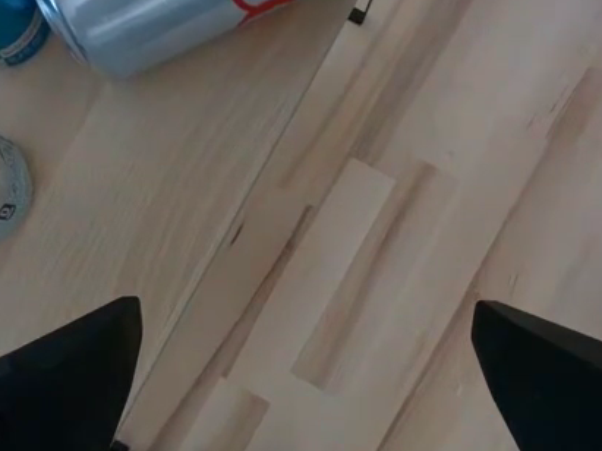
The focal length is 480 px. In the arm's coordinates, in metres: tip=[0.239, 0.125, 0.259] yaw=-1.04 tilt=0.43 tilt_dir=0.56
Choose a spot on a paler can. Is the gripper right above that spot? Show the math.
Paler can: at (129, 19)
Where the gripper would land: (296, 296)
Offset right in the picture ≈ -0.069 m
Offset up in the picture ≈ 0.114 m
Picture right, in the arm's axes = (cos(yaw), sin(yaw)) = (cos(-1.04), sin(-1.04)) = (0.506, -0.862)
Picture up, in the arm's axes = (-sin(yaw), cos(yaw)) = (0.862, 0.506)
Move = offset right × picture right + offset up × picture up = -0.069 × (0.506, -0.862) + 0.114 × (0.862, 0.506) = (0.063, 0.117) m
Goal = tip + move = (0.239, 0.125) + (0.063, 0.117) = (0.302, 0.242) m
Distance to move = √(0.063² + 0.117²) = 0.133 m
Lined up (within 0.02 m)? 0.133 ≥ 0.02, so no
